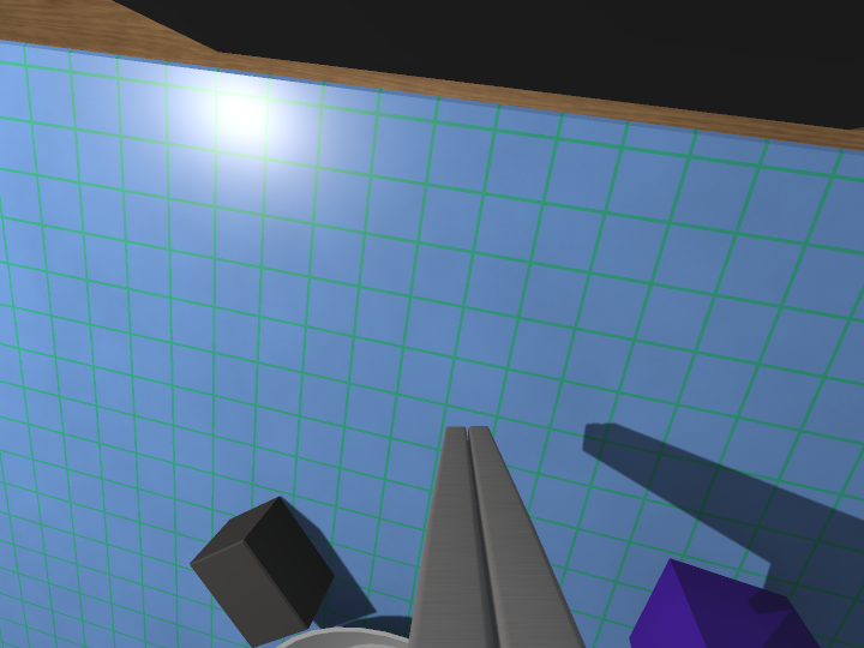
(1) how far is the block @ column 264, row 573 in front of gripper along the direction its pointing
A rough figure will do. Reply in plain English.
Solution: 4 centimetres in the pointing direction.
(2) how far do I still have to push forward to be even with the surface at column 18, row 162
A rough figure will do. Reply in plain English.
Solution: Around 11 centimetres to go.
(3) Before grasping, in my camera's picture, do I need to go up or down to point straight at the block @ column 264, row 573? Reply in plain English.
Solution: Down.
(4) Say whether the surface at column 720, row 581 is less than 20 centimetres from the pincer tips. (yes/no)
Solution: Yes
(5) Move the end effector until it points at the surface at column 718, row 376 — how far in each direction, sideways and vertical? A rough figure will do. Reply in plain English.
Solution: 11 centimetres right and 1 centimetre up in the gripper frame.
(6) tell me up or down in the wrist image to point at the surface at column 18, row 162
Reply in plain English.
Solution: In the picture, up.
(7) How far must I translate sideways so my jaws align with the block @ column 264, row 573? A rough figure will do. Reply in plain English.
Solution: For the block @ column 264, row 573: 10 centimetres left.
